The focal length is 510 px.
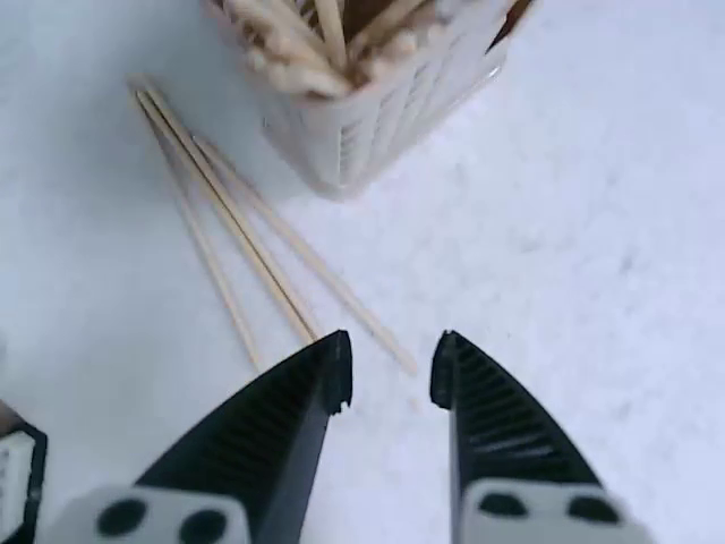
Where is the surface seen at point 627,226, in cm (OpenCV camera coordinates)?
(15.3, -2.8, 31.1)

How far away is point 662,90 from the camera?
1.040 ft

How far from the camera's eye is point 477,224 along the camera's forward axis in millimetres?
303

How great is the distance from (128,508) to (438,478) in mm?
251

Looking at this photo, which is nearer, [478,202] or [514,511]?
[514,511]

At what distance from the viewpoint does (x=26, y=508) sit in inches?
11.09

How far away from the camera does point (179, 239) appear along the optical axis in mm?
291

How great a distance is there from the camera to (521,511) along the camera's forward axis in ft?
0.246

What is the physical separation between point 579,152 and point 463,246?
3.61 inches

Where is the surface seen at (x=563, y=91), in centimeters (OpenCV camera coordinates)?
(11.4, -11.0, 31.0)

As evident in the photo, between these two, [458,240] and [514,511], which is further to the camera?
[458,240]

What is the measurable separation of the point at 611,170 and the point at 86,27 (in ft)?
1.046

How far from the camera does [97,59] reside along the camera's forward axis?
292mm

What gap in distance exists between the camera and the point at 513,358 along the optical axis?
30.3cm

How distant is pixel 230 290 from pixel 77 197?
0.099 meters

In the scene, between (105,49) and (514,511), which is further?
(105,49)

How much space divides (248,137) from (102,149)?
82 millimetres

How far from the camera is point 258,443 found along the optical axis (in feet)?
0.307

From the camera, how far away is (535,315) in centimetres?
30.5

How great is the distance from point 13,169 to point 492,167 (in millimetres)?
273

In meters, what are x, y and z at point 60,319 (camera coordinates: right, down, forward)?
(-0.174, 0.026, 0.285)
